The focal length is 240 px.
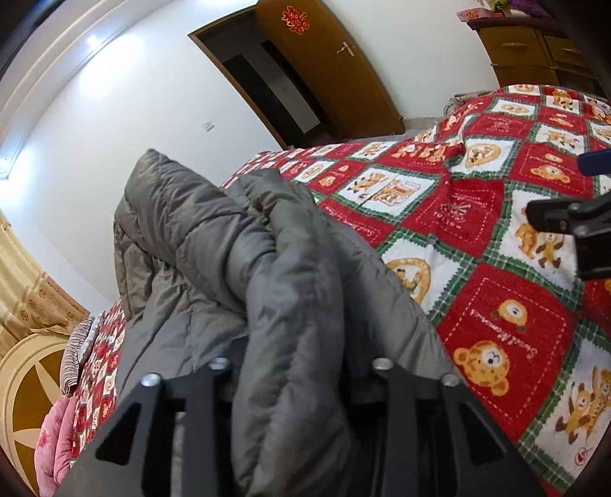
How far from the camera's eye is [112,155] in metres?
1.51

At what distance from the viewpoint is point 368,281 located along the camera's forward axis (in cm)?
12.8

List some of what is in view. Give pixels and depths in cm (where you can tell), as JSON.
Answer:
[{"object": "pink pillow", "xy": [62, 441]}, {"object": "grey padded jacket", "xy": [237, 245], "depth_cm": 12.7}]

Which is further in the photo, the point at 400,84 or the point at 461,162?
the point at 400,84

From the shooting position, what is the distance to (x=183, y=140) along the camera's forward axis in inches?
70.29

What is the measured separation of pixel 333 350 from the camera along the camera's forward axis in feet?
0.26

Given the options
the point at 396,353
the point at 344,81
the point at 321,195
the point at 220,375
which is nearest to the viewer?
the point at 220,375

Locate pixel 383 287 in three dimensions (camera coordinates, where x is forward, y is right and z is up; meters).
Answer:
(0.124, 0.047, -0.015)

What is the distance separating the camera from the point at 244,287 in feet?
0.39

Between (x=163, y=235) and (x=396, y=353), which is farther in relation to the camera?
(x=163, y=235)

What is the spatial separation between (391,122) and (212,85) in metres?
1.77

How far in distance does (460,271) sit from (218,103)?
2.40 m

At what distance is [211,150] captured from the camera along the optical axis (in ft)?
6.35

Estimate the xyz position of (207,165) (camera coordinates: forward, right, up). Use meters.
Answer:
(1.968, -0.864, 0.901)

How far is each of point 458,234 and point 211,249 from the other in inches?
7.64

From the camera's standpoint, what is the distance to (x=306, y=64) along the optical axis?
1875mm

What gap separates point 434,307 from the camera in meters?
0.14

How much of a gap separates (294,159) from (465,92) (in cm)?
155.4
